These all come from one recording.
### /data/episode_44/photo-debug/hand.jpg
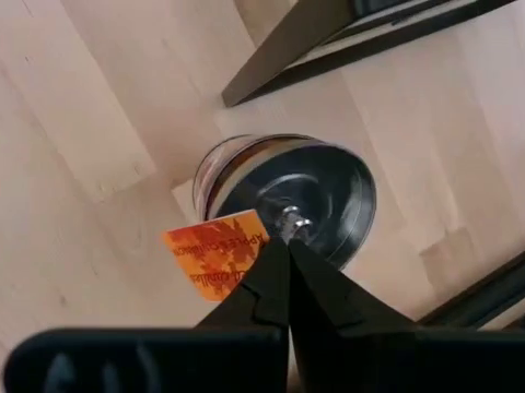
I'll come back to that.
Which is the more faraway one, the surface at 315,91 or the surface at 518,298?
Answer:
surface at 518,298
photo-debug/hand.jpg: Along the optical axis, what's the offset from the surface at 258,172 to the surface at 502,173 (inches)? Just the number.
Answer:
6.0
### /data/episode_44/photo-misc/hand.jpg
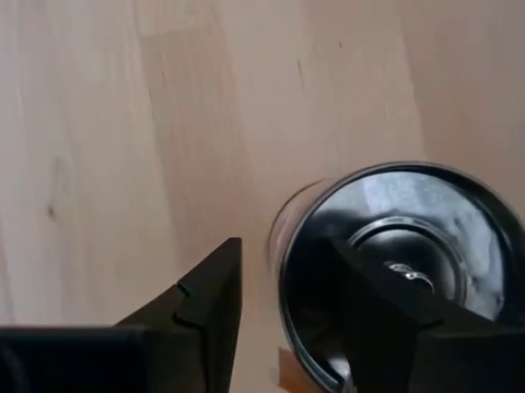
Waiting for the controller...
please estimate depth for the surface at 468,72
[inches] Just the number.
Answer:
6.9
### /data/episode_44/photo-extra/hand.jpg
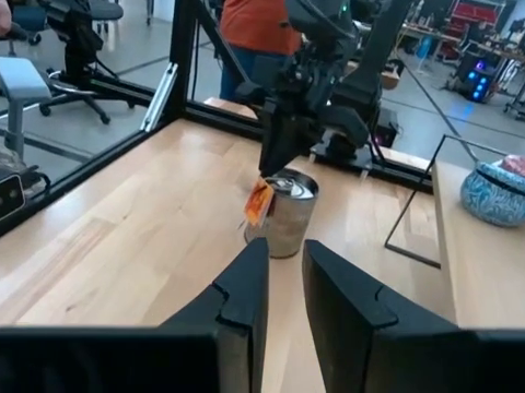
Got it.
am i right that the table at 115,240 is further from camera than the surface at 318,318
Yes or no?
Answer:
Yes.
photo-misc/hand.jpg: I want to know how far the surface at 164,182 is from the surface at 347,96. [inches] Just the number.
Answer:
3.9
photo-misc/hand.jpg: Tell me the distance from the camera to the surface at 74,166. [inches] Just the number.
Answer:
6.9
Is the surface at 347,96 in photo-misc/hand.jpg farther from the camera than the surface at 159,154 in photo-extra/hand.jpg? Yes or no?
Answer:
No.
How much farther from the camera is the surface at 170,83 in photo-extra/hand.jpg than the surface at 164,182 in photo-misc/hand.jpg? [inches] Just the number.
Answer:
20.2
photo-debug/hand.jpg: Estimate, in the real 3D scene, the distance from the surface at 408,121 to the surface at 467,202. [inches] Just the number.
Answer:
3.3
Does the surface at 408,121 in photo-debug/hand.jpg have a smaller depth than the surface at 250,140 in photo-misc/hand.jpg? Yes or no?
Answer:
No.
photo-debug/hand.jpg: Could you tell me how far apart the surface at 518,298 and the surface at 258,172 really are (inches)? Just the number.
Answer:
10.8
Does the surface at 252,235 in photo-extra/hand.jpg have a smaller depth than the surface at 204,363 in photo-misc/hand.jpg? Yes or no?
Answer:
No.
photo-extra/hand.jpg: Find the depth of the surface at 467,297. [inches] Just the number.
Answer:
9.1
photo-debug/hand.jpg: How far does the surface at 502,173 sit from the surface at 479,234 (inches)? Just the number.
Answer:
2.1
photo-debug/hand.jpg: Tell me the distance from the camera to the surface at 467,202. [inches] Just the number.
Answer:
11.2
